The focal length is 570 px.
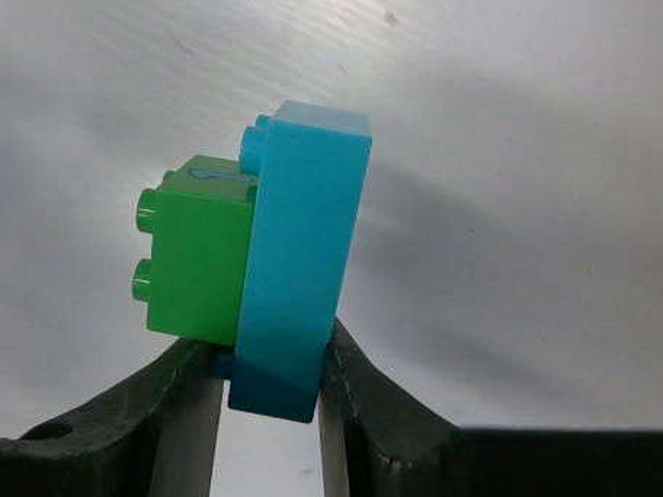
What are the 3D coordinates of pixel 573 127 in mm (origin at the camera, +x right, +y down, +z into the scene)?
(82, -41, 201)

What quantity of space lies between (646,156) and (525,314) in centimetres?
6.8

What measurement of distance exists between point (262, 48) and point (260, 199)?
0.403 ft

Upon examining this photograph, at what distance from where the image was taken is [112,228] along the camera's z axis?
0.760ft

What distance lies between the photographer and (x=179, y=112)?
0.715 ft

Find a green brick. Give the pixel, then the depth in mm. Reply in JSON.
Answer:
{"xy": [195, 271], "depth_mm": 111}

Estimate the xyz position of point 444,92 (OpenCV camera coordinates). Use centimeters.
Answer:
(3.9, -5.5, 20.4)

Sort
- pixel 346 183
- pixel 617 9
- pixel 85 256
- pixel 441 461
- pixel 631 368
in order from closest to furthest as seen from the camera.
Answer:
pixel 441 461 < pixel 346 183 < pixel 617 9 < pixel 631 368 < pixel 85 256

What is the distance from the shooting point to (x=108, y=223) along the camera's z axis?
232 mm

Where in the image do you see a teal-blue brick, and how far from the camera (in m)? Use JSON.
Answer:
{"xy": [300, 262], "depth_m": 0.109}

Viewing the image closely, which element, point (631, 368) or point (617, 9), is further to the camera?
point (631, 368)

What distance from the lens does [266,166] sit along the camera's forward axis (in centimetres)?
10.3

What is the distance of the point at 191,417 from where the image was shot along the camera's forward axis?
0.319 ft

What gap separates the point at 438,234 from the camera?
0.214 meters

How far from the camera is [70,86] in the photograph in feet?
0.727

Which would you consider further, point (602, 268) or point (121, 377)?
point (121, 377)

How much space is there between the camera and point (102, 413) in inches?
3.17

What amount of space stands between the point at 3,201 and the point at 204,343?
16.9 centimetres

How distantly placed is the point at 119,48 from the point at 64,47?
24 mm
